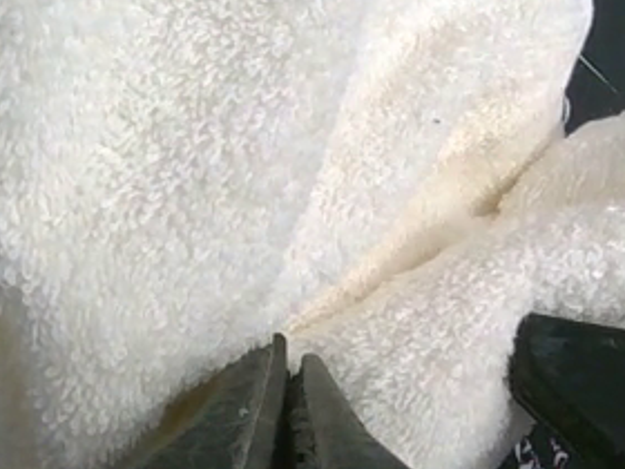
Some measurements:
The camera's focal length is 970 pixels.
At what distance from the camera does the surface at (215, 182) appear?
12.6 cm
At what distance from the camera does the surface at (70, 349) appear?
11.4 cm
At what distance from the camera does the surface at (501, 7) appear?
17.5 cm
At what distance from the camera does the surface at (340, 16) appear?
14.0 cm
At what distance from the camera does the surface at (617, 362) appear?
16.7 cm
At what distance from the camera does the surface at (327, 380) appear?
13.1 cm
